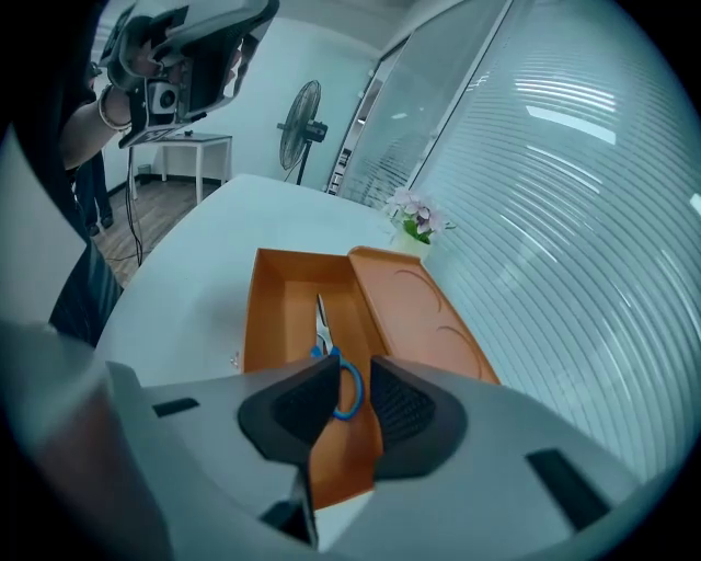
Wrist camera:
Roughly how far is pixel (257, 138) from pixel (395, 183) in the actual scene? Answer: The 3D distance between pixel (257, 138) and pixel (395, 183) comes to 2166 millimetres.
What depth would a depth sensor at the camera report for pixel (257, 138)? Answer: Pixel (257, 138) has a depth from the camera of 1557 millimetres.
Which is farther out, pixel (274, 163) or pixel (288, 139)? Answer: Of pixel (274, 163) and pixel (288, 139), the camera is farther from pixel (274, 163).
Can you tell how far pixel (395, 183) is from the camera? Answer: The camera sees pixel (395, 183) at a depth of 675 millimetres.
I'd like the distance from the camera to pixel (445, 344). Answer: The distance from the camera to pixel (445, 344) comes out to 193 millimetres.
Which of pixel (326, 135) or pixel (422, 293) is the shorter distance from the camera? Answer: Comparing pixel (326, 135) with pixel (422, 293), the nearer to the camera is pixel (422, 293).
